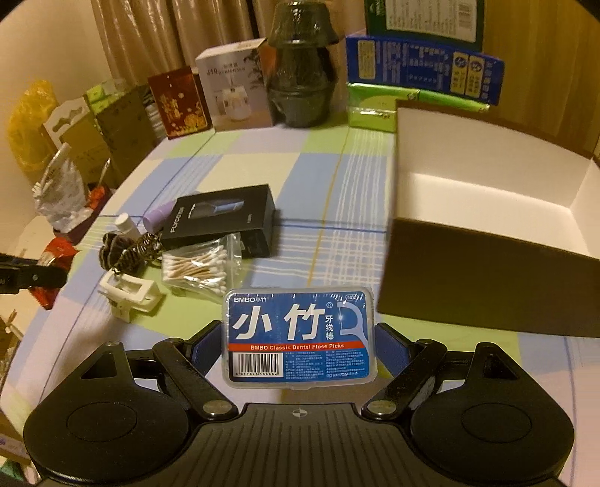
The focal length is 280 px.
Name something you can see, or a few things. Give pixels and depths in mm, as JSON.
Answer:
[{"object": "small white-capped bottle", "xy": [126, 225], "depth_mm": 330}, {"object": "red box", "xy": [180, 101], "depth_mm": 492}, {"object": "open brown cardboard box", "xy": [488, 270], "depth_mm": 168}, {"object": "dark wrapped lamp", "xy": [302, 71], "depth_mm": 415}, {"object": "blue dental floss pick box", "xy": [298, 335], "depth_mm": 126}, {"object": "white humidifier box", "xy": [237, 90], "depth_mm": 470}]

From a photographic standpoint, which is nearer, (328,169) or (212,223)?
(212,223)

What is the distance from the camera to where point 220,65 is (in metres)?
0.43

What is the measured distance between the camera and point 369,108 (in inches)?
17.50

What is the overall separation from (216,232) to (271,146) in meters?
0.26

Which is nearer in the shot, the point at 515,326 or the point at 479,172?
the point at 515,326

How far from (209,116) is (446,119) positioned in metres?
0.49

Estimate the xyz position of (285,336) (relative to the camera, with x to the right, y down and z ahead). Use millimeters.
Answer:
(-6, 35, 126)

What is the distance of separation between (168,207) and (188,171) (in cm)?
14.6

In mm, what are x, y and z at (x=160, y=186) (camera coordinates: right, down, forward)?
(-243, -130, 443)

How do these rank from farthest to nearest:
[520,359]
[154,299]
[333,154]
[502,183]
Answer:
[333,154] → [502,183] → [154,299] → [520,359]

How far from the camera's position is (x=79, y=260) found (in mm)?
353

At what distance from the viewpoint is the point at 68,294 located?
30.8 centimetres

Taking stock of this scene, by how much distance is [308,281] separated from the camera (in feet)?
0.94

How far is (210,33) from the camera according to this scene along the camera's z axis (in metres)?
1.09

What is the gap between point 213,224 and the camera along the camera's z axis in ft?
0.97

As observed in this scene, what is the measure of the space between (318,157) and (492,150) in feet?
0.89

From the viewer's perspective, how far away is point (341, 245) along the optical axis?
12.33 inches
